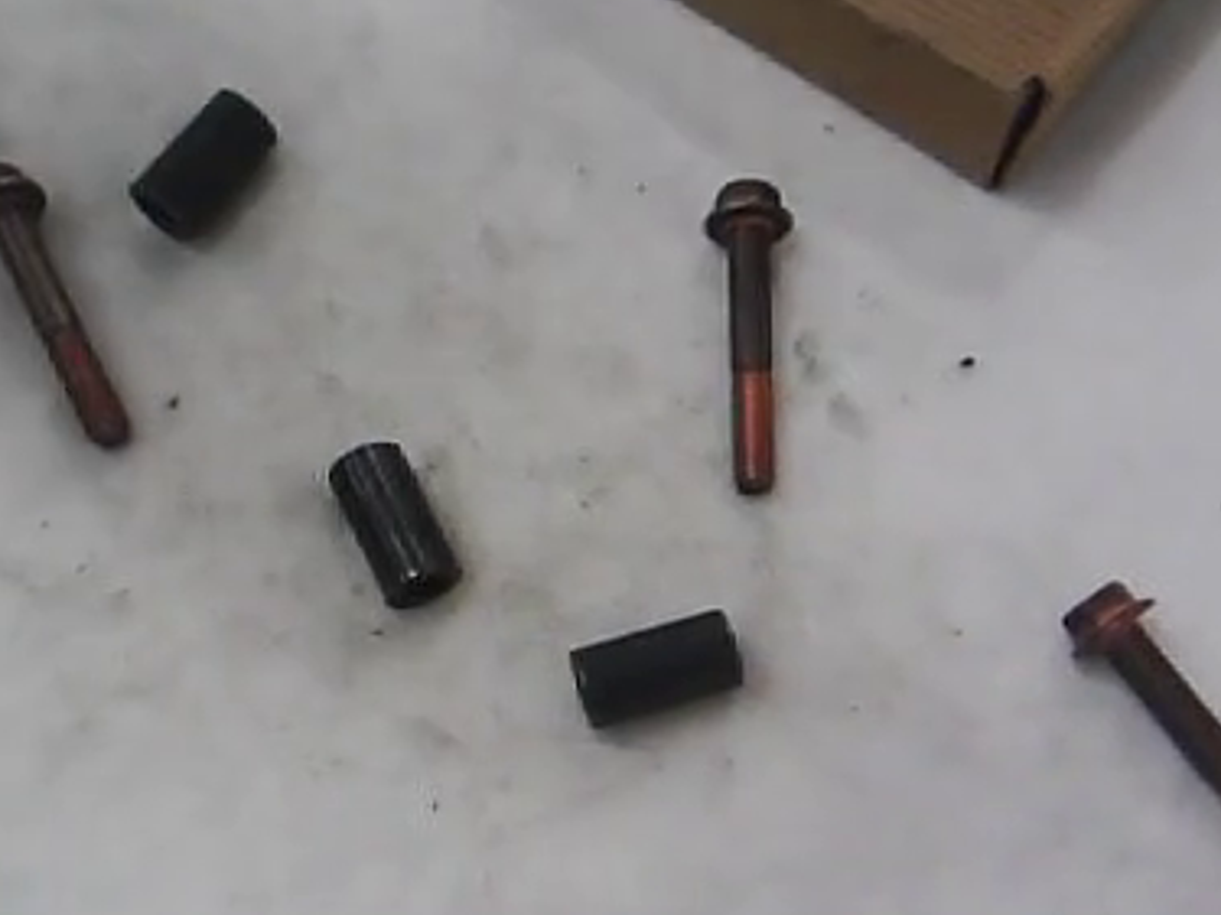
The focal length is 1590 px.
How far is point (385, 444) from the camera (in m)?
0.353
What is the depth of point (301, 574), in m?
0.357
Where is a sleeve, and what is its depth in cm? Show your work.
Location: (656, 665)
Edge pixels: (577, 693), (736, 647)
Size in pixels = sqrt((736 - 577)^2 + (693 - 647)^2) = 166 px
Physical size: about 3.5 cm
Distance from the camera = focal length * physical size / size in pixels = 1590 * 3.5 / 166 = 33.5 cm
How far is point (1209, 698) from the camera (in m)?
0.346
